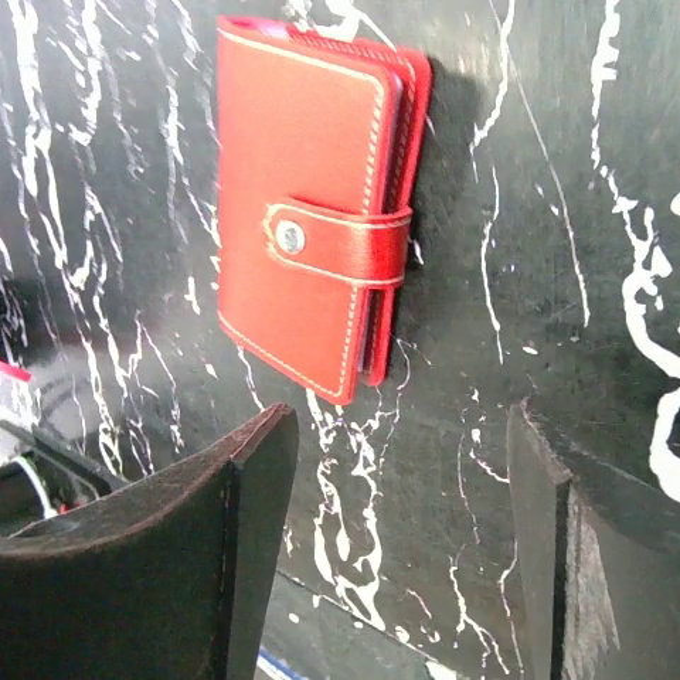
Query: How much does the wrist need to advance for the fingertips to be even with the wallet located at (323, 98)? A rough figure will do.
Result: 7 cm
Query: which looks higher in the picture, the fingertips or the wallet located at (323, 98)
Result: the wallet located at (323, 98)
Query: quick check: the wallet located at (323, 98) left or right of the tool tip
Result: left
